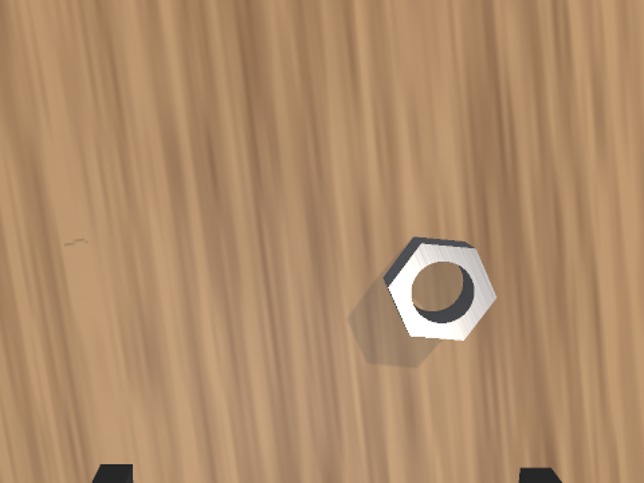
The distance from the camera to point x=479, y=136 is 16 centimeters.
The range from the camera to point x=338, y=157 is 16 centimeters.
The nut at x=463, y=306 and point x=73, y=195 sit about 9 centimeters from each other.
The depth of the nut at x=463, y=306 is 16 centimeters.
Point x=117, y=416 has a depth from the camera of 16 centimeters.
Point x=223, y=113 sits 15 centimeters from the camera.
